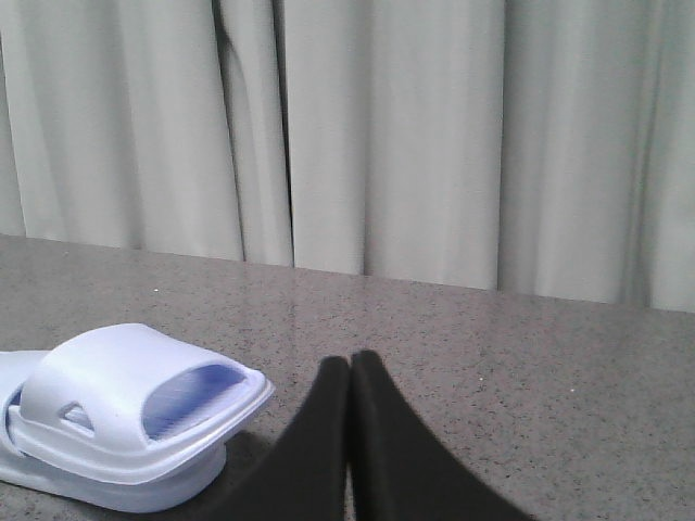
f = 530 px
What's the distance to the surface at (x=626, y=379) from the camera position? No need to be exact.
0.46 meters.
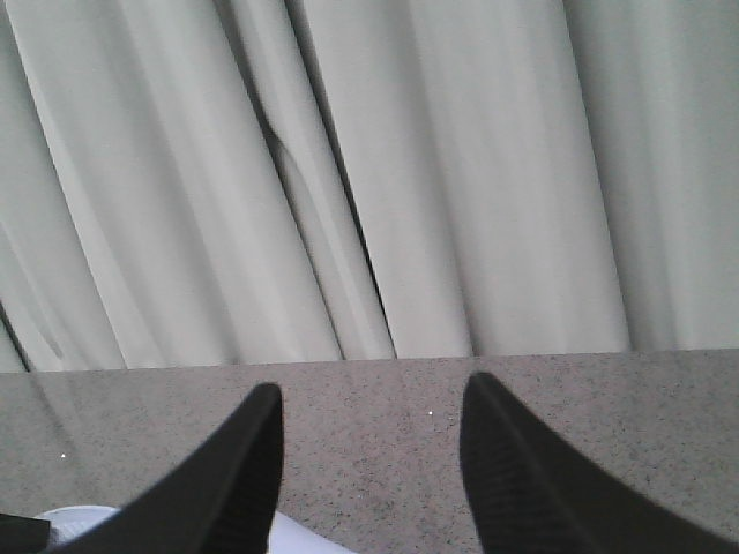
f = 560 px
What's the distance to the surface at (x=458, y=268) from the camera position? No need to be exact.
0.65 meters.
